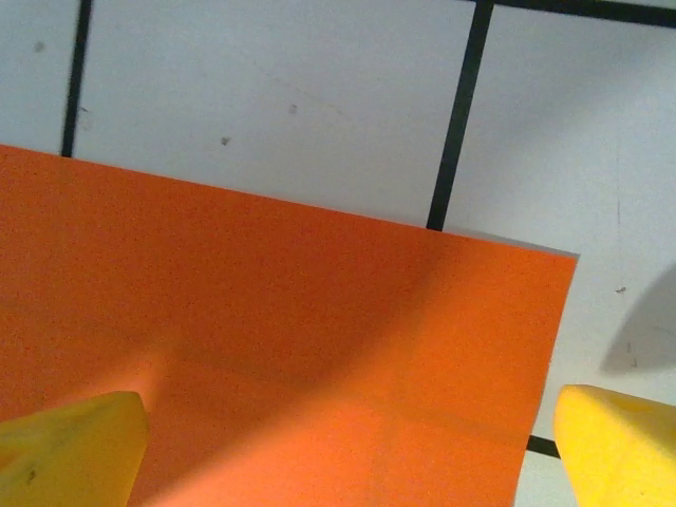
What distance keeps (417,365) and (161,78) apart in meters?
0.098

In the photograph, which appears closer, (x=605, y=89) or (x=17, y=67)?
(x=605, y=89)

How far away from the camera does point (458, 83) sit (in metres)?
0.096

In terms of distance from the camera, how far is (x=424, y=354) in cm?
10.2

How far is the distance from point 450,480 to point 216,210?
9.0 centimetres

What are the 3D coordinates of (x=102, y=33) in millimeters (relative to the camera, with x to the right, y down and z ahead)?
(-61, -59, 108)

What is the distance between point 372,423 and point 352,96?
8.1cm

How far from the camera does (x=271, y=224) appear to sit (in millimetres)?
105

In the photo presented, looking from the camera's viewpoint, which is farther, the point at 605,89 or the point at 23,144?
the point at 23,144

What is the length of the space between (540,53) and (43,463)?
4.87 inches

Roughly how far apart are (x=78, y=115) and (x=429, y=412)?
4.72 inches

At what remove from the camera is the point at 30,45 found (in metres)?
0.111

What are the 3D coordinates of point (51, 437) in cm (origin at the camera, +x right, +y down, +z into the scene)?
(-4.9, 3.1, 7.1)

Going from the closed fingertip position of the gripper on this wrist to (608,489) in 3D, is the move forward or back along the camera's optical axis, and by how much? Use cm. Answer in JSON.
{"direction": "back", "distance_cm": 1.8}

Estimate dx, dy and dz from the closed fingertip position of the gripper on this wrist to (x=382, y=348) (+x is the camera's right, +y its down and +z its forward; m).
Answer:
(0.009, -0.012, 0.010)

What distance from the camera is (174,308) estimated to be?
111mm

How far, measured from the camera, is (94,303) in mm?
114

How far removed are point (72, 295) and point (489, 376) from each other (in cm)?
11.3

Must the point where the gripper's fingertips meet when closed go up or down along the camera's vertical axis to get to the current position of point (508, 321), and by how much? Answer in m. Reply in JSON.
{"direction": "up", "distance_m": 0.019}

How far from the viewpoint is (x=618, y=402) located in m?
0.079

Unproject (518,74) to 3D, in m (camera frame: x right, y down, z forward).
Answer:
(0.041, -0.042, 0.094)

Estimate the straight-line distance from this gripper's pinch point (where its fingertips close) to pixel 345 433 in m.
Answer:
0.017

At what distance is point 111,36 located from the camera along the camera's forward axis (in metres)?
0.107

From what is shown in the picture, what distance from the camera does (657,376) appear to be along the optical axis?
0.095 m
